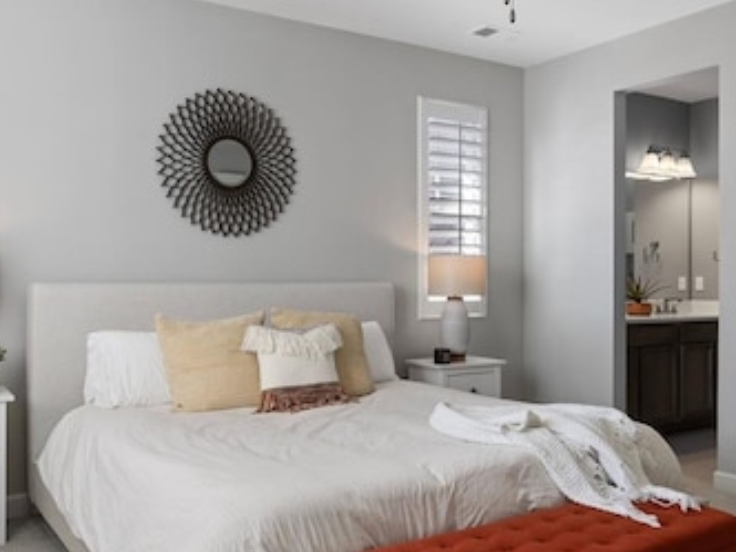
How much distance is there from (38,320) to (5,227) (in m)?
0.49

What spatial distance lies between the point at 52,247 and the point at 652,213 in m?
4.72

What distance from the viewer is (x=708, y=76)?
4986mm

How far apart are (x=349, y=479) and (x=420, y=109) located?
3402mm

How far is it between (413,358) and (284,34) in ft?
7.23

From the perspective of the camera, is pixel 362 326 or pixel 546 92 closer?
pixel 362 326

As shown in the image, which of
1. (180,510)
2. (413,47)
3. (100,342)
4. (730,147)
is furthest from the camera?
(413,47)

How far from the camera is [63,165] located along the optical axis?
391 centimetres

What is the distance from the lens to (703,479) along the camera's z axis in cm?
459

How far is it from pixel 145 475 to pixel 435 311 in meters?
3.08

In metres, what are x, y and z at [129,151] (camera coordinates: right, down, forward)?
(-1.26, -0.65, 4.09)

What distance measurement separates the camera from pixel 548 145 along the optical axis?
18.2 feet

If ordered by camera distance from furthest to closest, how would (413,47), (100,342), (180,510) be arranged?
(413,47), (100,342), (180,510)

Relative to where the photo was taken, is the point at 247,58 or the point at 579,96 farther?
the point at 579,96

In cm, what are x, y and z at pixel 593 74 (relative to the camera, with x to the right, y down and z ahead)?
(150, -134, 521)

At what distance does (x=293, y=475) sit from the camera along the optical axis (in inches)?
90.4

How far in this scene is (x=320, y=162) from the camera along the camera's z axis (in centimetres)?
477

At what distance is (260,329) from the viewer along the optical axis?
364 cm

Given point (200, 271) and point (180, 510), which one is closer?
point (180, 510)

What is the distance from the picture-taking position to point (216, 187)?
435 centimetres

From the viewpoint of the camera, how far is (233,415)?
330cm

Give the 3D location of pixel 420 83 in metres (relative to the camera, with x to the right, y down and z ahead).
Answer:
(0.35, -1.29, 5.21)

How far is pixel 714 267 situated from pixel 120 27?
498cm
